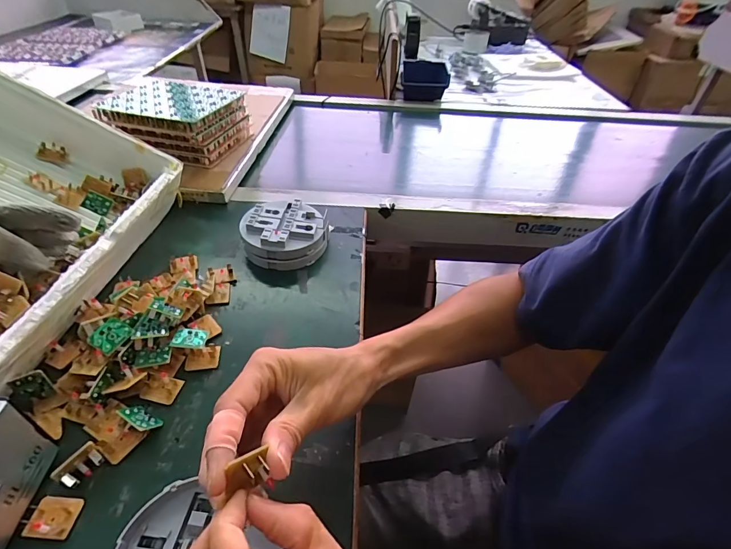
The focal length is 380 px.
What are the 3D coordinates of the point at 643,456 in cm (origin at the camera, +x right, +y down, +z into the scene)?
(17.2, 11.2, 23.7)

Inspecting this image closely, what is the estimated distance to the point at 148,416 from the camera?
32.0 centimetres

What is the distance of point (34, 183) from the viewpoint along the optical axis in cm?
44.6

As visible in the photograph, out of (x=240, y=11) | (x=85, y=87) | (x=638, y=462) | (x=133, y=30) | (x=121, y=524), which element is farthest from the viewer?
(x=240, y=11)

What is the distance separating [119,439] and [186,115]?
42.4 centimetres

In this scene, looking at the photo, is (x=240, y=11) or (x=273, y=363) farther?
(x=240, y=11)

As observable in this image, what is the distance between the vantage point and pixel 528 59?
3.905 ft

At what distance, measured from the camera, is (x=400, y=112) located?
0.90 m

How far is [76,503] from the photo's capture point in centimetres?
27.5

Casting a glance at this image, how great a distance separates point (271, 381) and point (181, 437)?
13.5 cm

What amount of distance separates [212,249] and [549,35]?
8.853 feet

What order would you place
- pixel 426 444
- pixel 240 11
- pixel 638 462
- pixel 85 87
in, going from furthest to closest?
1. pixel 240 11
2. pixel 85 87
3. pixel 426 444
4. pixel 638 462

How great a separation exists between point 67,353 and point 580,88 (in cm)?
127.5

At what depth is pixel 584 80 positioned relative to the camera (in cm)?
110.3

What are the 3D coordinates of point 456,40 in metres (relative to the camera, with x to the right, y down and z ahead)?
(0.333, -0.853, 1.406)

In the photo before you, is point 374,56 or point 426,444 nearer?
point 426,444

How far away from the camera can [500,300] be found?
374mm

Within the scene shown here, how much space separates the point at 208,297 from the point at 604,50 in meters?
2.79

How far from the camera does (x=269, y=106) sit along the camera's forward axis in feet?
2.80

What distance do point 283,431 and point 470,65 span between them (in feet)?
4.15

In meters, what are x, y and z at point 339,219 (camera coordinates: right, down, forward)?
(-0.040, -0.084, 0.595)

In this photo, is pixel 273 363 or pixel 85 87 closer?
pixel 273 363

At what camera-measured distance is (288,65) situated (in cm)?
220.9
